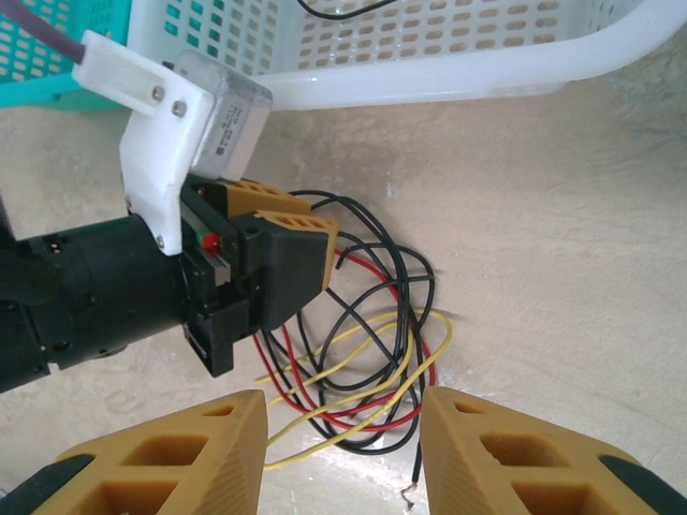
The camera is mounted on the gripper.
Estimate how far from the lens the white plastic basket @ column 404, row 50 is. It's about 27.0 cm away.
